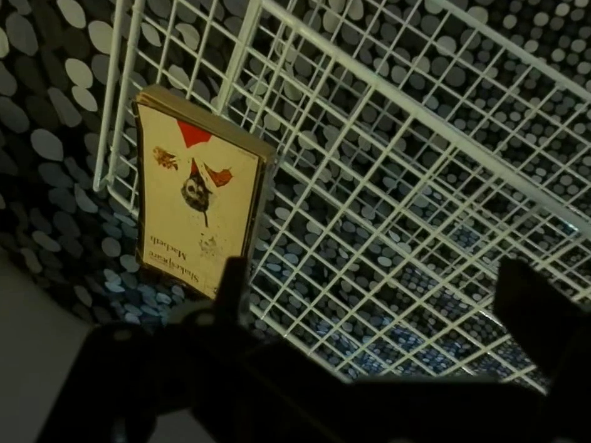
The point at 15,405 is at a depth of 52.3 in.
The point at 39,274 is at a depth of 54.8 in.
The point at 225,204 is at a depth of 13.2 in.
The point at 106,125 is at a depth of 14.0 in.
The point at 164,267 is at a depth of 16.4 in.
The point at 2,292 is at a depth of 57.9 in.
